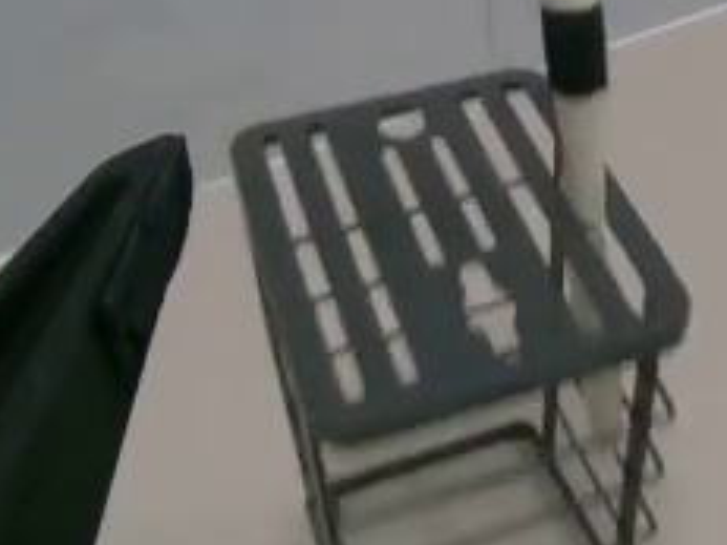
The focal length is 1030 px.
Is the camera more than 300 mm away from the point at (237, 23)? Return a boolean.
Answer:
True
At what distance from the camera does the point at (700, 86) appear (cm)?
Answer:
78.8
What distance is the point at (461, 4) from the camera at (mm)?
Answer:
773
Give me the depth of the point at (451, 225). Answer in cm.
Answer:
33.9
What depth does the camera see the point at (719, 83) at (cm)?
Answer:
78.8
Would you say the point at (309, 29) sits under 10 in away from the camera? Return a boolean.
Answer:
False
